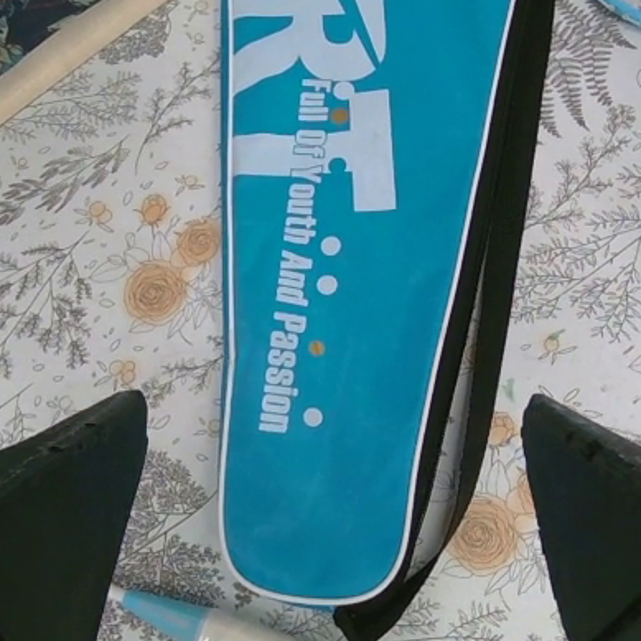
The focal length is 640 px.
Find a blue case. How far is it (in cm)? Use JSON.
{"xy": [381, 63], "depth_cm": 40.8}
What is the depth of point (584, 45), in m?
0.412
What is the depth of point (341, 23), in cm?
41.9
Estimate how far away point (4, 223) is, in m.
0.419
